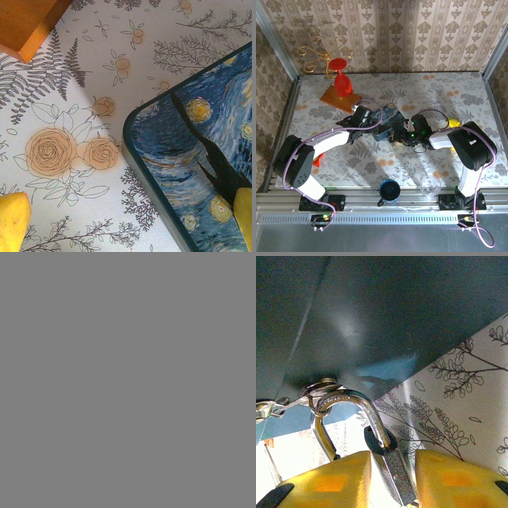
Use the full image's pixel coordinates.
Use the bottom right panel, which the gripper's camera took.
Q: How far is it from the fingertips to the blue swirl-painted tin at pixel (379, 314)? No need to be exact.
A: About 3 in
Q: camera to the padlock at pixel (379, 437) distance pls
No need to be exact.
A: About 4 in
